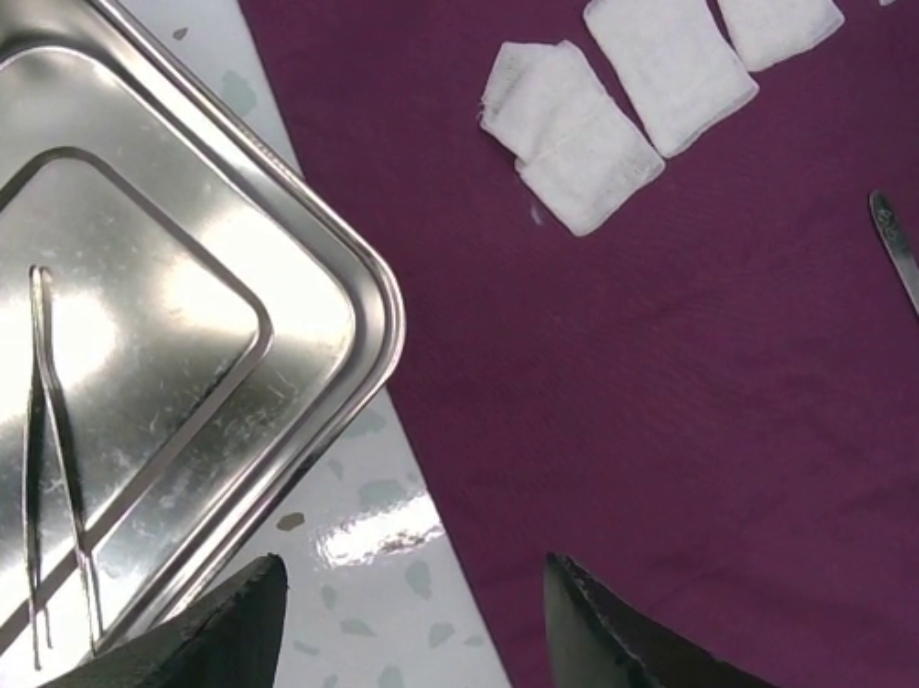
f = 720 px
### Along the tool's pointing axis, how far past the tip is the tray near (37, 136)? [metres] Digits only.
0.144

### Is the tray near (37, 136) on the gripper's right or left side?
left

